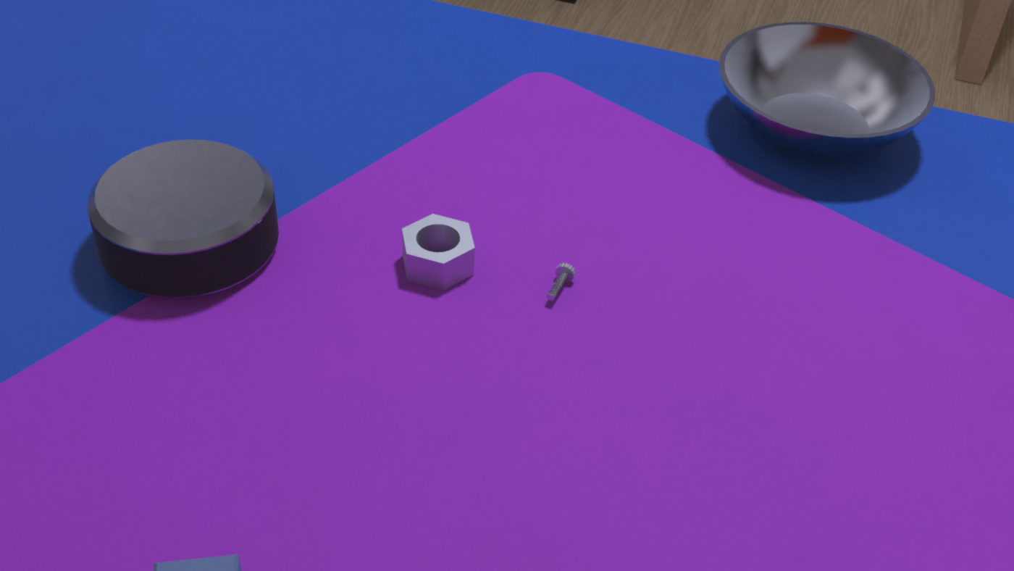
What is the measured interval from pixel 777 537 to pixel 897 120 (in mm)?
293

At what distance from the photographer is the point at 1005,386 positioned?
0.53 m

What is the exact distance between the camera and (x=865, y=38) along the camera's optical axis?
689mm

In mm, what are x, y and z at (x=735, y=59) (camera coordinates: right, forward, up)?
(129, 678, 128)

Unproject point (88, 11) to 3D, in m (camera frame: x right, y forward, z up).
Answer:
(-0.259, 0.742, 0.170)

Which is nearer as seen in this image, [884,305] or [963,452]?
[963,452]

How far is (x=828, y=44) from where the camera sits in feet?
2.29

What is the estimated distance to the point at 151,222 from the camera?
538 mm

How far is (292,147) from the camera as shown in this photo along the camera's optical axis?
64.5 centimetres

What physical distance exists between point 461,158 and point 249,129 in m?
0.12

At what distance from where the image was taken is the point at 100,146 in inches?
25.13

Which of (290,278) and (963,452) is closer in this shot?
(963,452)

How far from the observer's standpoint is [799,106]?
68.7 cm

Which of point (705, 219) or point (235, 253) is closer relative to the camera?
point (235, 253)

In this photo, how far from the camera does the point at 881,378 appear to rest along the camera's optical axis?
532 mm

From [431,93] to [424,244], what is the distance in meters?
0.14

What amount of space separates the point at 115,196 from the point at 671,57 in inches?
13.60
